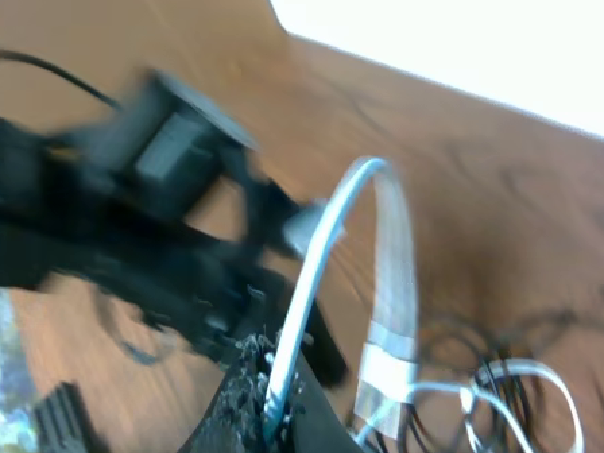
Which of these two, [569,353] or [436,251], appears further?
[436,251]

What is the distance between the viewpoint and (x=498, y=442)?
0.43m

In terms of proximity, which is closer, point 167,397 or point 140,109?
point 140,109

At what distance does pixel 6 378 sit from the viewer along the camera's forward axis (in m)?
0.96

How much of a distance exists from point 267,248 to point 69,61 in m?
0.66

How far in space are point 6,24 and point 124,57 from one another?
19.8 centimetres

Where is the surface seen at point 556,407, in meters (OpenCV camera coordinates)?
(0.236, 0.170, 0.433)

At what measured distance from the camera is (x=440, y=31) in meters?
0.64

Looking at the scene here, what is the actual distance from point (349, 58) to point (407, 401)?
0.61 meters

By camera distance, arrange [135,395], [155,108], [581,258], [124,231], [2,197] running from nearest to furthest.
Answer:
[2,197]
[155,108]
[124,231]
[581,258]
[135,395]

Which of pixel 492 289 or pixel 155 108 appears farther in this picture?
pixel 492 289

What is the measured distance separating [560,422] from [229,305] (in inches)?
13.78

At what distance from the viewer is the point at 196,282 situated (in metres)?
0.25

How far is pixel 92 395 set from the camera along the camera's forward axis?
0.61m

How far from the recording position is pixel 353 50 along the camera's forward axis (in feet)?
2.73

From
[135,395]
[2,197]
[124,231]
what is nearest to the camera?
[2,197]

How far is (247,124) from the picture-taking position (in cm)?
82.9

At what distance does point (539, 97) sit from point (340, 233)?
31.0 centimetres

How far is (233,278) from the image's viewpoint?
0.882 feet

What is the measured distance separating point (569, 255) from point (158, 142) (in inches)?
18.50

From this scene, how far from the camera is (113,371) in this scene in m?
0.62

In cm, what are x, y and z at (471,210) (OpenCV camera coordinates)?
(21.1, -2.0, 57.3)

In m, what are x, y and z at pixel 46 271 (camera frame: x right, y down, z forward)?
(-0.121, 0.022, 0.196)
